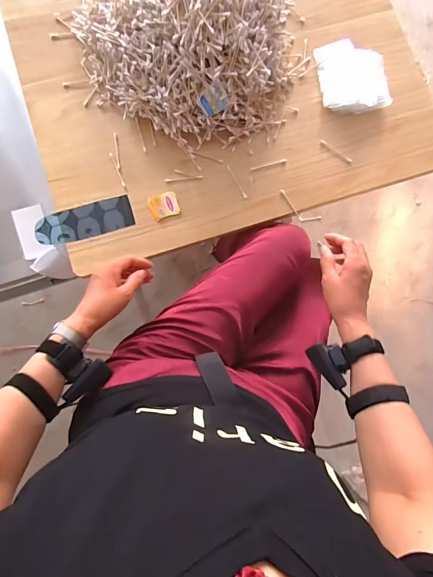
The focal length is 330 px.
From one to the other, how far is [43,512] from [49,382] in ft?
0.813

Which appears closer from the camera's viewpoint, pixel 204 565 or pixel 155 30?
pixel 204 565

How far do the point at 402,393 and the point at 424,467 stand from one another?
0.276ft

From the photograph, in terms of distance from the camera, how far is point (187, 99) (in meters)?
0.593

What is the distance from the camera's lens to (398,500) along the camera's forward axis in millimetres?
366

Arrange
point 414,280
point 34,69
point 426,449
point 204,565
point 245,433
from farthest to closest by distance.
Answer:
1. point 414,280
2. point 34,69
3. point 426,449
4. point 245,433
5. point 204,565

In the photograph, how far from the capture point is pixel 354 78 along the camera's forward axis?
0.667 metres

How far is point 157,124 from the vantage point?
2.022 feet

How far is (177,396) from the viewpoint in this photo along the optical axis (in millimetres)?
410

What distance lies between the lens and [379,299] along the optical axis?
47.40 inches

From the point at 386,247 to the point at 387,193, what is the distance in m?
0.216

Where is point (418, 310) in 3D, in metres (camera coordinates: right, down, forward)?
(0.756, 0.084, 1.235)

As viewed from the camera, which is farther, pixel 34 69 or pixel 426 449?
pixel 34 69

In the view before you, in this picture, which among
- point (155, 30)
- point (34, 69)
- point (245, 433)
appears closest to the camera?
point (245, 433)

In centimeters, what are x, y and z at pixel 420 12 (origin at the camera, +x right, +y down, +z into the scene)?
(87.4, -118.4, 141.5)

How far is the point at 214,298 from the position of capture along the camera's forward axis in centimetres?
55.0

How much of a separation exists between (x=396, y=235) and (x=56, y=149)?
1.187 meters

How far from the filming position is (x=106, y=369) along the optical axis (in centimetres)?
48.4

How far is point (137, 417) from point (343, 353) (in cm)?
31.0

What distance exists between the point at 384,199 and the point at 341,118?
72.7cm

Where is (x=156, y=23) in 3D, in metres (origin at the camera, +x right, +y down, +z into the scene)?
(-0.101, -0.441, 0.548)

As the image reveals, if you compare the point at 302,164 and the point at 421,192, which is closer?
the point at 302,164

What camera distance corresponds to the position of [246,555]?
0.183 meters
